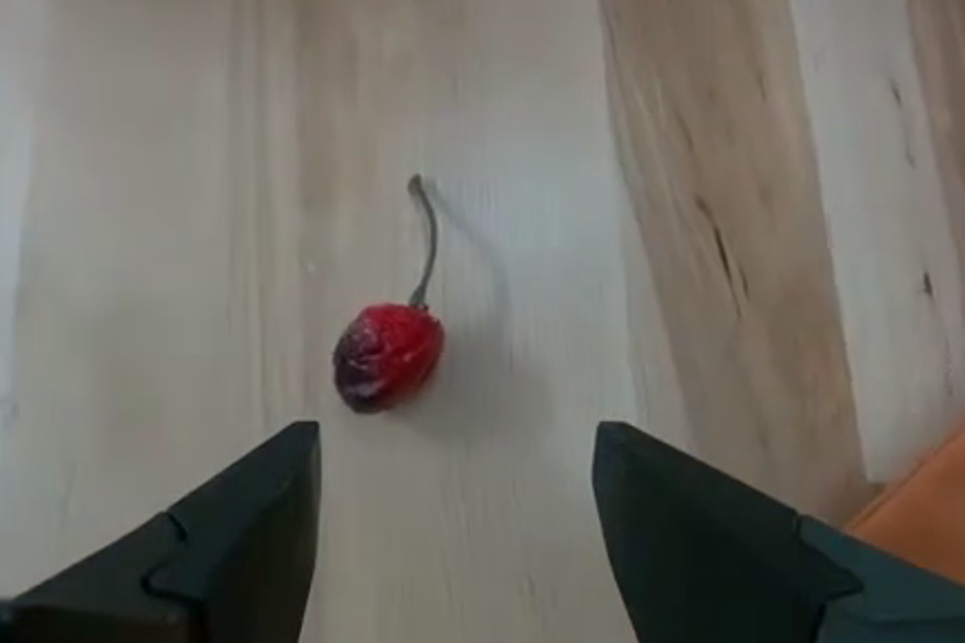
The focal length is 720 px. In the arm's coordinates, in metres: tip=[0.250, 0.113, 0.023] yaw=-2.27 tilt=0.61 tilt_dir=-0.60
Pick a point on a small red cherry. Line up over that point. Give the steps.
Small red cherry: at (389, 355)
Where the gripper would land: (470, 475)
Error right in the picture ~ -0.015 m
Error up in the picture ~ 0.020 m
Picture right, in the arm's axes = (cos(yaw), sin(yaw)) = (cos(-2.27), sin(-2.27)) = (-0.644, -0.765)
Picture up, in the arm's axes = (-sin(yaw), cos(yaw)) = (0.765, -0.644)
Move = error right * picture right + error up * picture up = -0.015 * (-0.644, -0.765) + 0.020 * (0.765, -0.644) = (0.025, -0.001) m
Goal = tip + move = (0.250, 0.113) + (0.025, -0.001) = (0.275, 0.112) m
Distance to move = sqrt(0.025**2 + (-0.001)**2) = 0.025 m
Already lined up (within 0.02 m)? 0.025 >= 0.02, so no
